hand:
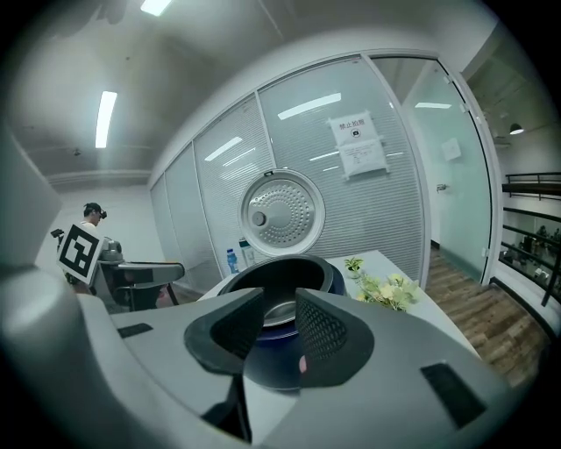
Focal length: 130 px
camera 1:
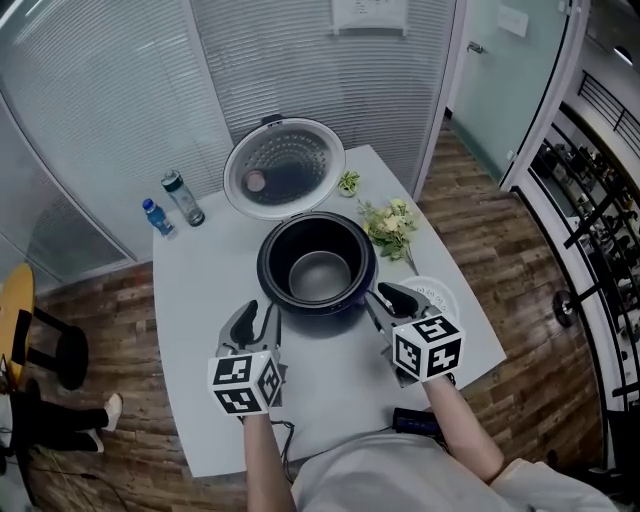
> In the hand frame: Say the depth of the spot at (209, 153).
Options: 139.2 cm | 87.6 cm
139.2 cm
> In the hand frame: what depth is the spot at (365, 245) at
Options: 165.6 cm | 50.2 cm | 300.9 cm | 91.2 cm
91.2 cm
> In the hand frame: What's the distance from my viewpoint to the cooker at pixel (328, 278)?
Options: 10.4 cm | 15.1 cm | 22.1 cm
22.1 cm
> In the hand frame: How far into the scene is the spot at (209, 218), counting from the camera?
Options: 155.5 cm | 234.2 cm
155.5 cm
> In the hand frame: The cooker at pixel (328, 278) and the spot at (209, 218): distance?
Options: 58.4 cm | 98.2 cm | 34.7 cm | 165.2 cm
165.2 cm
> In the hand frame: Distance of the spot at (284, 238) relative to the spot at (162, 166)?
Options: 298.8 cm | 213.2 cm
298.8 cm
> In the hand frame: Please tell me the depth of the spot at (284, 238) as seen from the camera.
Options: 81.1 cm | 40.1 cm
40.1 cm
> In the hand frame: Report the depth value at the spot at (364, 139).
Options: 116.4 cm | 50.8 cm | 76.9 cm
76.9 cm
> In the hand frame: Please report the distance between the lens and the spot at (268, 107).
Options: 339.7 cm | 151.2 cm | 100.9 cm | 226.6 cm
100.9 cm
